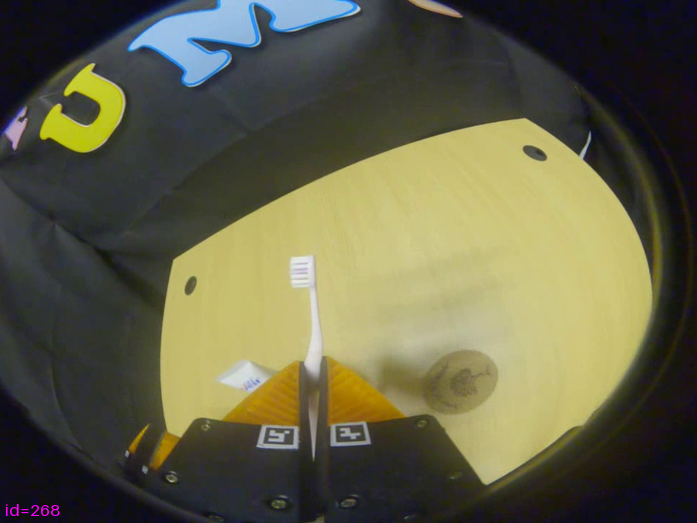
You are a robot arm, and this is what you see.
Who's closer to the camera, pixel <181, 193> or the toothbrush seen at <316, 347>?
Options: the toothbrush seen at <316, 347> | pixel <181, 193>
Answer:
the toothbrush seen at <316, 347>
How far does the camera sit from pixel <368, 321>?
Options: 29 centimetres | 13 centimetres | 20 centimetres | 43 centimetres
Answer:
29 centimetres
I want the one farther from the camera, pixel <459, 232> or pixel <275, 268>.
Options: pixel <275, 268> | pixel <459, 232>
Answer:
pixel <275, 268>
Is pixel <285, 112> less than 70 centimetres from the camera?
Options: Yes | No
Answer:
Yes
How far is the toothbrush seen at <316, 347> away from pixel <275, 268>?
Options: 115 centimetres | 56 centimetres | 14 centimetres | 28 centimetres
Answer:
28 centimetres
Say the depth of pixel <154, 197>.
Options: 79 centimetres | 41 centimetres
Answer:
41 centimetres
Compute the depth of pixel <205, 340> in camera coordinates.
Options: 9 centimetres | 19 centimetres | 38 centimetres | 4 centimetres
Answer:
38 centimetres
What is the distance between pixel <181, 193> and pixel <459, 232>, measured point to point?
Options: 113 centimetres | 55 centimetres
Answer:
55 centimetres
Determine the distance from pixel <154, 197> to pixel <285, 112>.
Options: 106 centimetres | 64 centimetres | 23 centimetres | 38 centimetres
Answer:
38 centimetres
